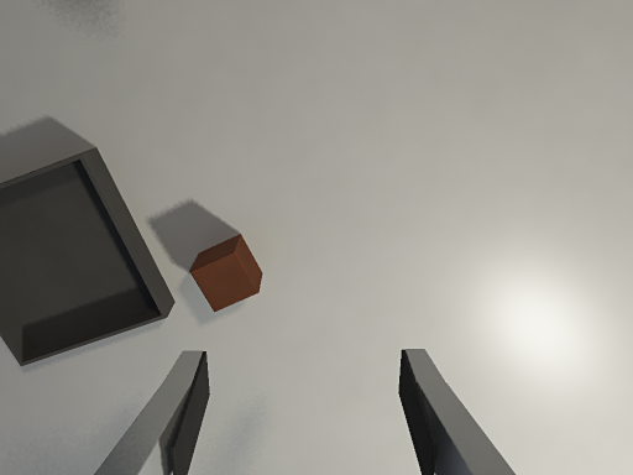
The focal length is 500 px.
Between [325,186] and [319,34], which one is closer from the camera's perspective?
[319,34]

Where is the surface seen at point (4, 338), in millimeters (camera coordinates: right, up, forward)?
(-183, -59, 292)

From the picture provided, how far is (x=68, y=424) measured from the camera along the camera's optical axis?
1.107 feet

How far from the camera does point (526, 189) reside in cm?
28.9

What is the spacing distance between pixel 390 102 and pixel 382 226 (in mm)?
71

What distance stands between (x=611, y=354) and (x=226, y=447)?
26.6cm

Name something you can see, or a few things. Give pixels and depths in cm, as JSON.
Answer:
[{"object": "block", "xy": [226, 272], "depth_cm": 27.1}, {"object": "tray", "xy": [72, 261], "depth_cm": 29.4}]

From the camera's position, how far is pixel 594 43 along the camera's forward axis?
0.860 ft

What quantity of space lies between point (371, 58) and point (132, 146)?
5.43 inches

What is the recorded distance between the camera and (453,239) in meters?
0.30

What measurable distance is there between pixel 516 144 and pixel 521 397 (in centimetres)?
17.4

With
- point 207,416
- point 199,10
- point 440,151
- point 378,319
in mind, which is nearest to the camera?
point 199,10

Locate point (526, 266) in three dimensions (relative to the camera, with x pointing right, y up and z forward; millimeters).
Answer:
(128, -18, 305)

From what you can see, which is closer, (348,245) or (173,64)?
(173,64)

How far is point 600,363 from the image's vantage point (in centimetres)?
33.0

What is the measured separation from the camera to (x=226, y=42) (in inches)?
10.15

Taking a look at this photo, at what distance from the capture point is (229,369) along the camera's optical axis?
1.067 ft

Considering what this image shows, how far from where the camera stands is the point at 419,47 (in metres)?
0.26
